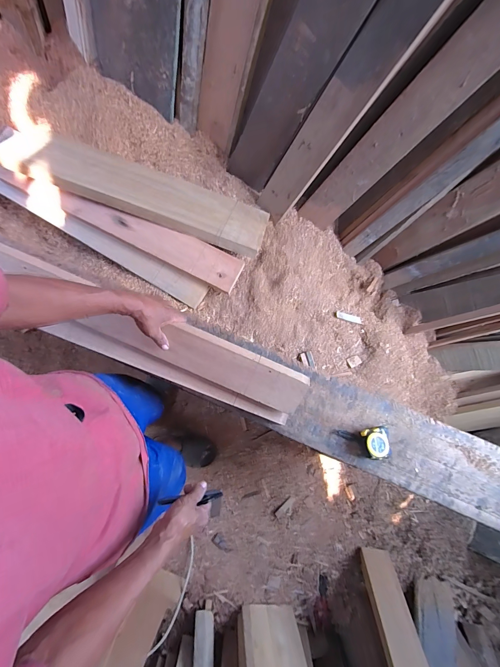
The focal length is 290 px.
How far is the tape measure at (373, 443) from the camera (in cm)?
70.9
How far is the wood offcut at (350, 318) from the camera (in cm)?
101.6
